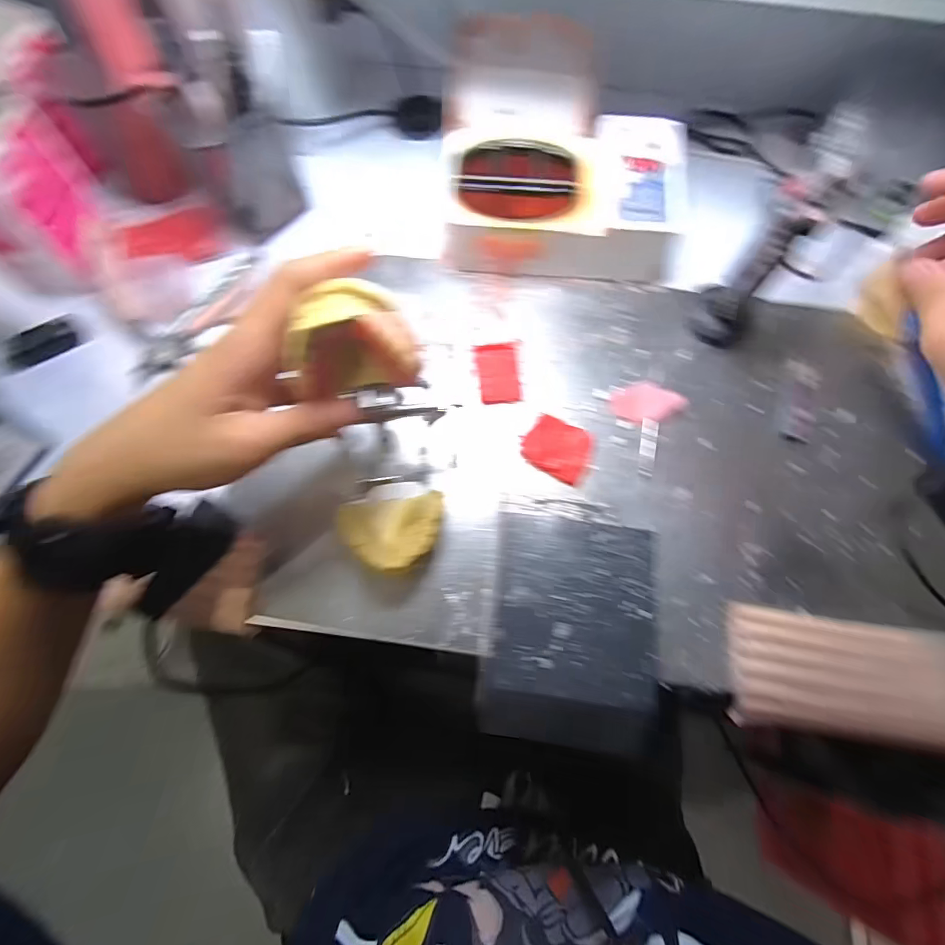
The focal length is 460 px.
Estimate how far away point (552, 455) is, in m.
0.350
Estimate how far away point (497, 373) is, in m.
0.371
